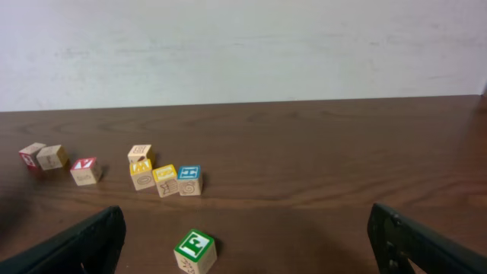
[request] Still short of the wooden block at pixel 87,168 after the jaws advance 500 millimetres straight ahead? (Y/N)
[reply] N
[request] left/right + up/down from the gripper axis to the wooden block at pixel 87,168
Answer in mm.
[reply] Left: 230 millimetres, then down: 124 millimetres
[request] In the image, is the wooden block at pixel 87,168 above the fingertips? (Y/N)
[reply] Y
